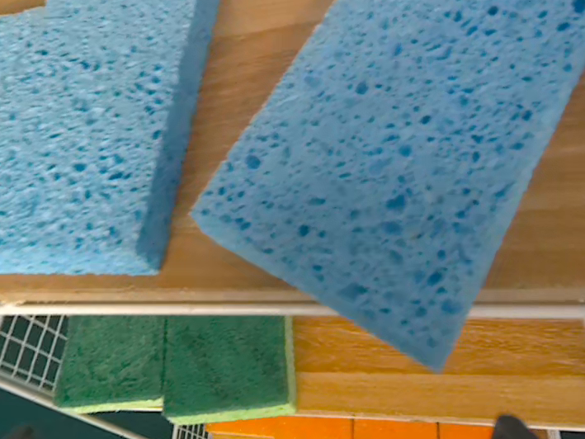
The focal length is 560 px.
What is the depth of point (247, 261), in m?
0.148
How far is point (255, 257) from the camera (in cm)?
14.5
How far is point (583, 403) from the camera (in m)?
0.254
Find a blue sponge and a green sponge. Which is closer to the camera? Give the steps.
Blue sponge: pixel (366, 189), depth ≈ 14.4 cm
Green sponge: pixel (228, 357), depth ≈ 31.4 cm
Depths: 14.4 < 31.4
Answer: blue sponge
